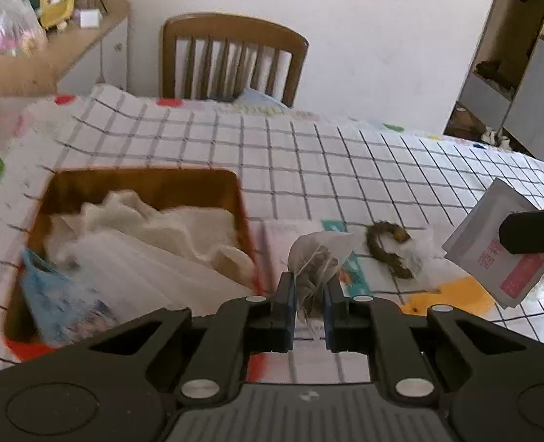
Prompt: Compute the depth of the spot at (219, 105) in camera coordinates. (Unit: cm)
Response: 56.7

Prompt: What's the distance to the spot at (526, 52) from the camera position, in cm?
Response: 217.7

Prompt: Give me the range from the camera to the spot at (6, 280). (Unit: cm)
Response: 26.8

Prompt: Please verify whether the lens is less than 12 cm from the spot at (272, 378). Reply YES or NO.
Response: NO

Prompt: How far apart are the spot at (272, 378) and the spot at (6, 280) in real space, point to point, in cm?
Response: 25.2

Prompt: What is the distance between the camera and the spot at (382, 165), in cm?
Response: 50.7

